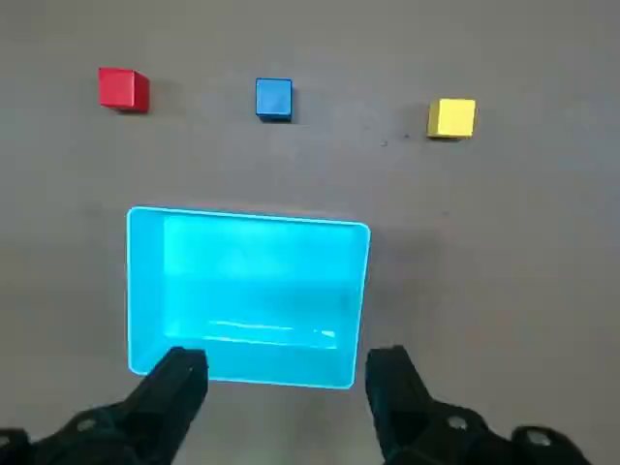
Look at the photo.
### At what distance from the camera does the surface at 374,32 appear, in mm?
541

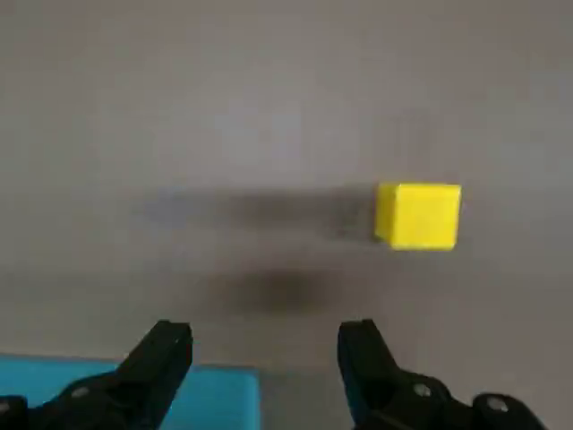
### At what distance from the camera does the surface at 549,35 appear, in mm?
295

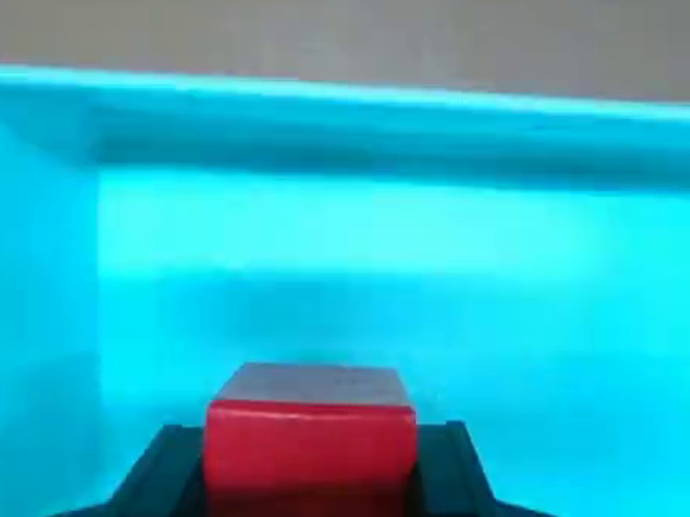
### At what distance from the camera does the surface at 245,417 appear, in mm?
122

